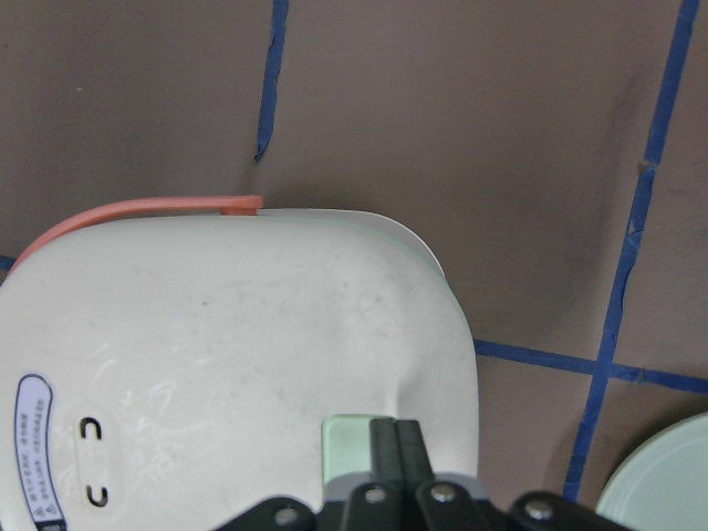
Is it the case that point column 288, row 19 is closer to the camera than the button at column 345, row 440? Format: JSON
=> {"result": false}
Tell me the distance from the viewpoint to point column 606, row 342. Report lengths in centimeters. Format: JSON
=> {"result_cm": 33.3}
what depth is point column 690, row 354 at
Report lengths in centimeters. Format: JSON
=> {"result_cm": 32.7}
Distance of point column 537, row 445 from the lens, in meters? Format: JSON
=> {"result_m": 0.349}
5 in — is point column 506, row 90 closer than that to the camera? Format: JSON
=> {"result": false}
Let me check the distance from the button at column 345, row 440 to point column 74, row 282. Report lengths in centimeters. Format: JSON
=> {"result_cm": 10.3}
